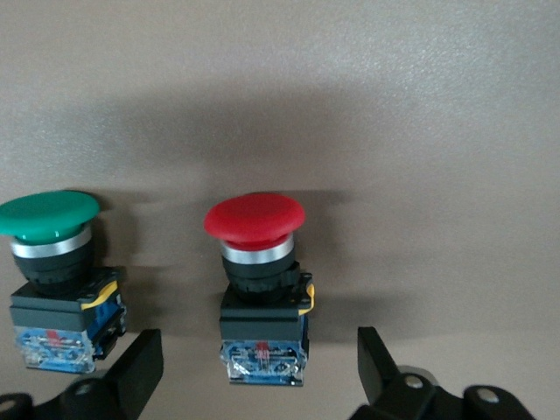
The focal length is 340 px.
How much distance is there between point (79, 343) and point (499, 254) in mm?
192

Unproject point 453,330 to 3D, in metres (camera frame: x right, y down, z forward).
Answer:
(0.083, 0.058, 0.163)

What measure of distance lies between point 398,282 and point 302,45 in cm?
11.1

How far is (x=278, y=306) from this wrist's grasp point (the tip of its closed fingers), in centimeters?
3.6

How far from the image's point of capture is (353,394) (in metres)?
0.180

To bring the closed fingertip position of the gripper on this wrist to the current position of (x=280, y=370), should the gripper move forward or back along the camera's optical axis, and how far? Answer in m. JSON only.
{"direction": "back", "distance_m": 0.018}

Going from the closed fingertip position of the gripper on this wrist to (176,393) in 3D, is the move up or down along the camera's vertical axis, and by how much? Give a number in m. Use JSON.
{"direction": "down", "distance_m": 0.044}

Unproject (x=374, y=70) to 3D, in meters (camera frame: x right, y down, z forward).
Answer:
(0.036, -0.055, 0.131)

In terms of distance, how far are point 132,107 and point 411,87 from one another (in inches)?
4.57

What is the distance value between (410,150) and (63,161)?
15.6cm

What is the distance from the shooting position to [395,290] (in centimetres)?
15.9

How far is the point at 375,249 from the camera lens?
15.4 cm

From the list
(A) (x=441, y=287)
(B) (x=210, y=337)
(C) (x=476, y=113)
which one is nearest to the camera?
(C) (x=476, y=113)

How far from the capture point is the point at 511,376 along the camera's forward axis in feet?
0.549

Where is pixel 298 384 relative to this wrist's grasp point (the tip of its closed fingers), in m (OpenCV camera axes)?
(0.018, 0.016, -0.016)

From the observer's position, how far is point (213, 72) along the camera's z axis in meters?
0.137

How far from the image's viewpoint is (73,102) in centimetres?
14.7

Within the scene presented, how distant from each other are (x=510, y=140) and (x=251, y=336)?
0.431ft

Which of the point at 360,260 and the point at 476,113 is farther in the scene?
the point at 360,260

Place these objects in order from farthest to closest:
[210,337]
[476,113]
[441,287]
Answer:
[210,337] → [441,287] → [476,113]

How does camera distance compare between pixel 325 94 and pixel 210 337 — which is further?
pixel 210 337

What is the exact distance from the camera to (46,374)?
0.198 meters

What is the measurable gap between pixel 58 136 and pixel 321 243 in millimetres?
130

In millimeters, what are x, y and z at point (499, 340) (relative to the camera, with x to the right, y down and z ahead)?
(105, 63, 162)

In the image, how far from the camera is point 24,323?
0.148 meters

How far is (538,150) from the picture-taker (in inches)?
5.28
